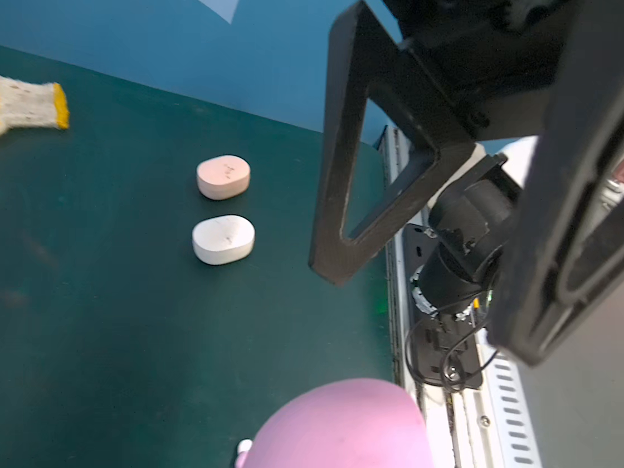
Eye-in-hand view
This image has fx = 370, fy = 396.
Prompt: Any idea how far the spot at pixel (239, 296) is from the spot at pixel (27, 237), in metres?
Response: 0.196

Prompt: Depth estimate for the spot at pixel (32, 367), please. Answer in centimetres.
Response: 28.7

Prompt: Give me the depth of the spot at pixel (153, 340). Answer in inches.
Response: 12.6

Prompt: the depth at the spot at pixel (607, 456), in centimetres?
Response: 32.4

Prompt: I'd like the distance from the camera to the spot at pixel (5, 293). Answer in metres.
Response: 0.323

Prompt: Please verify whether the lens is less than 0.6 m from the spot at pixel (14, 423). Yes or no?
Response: Yes

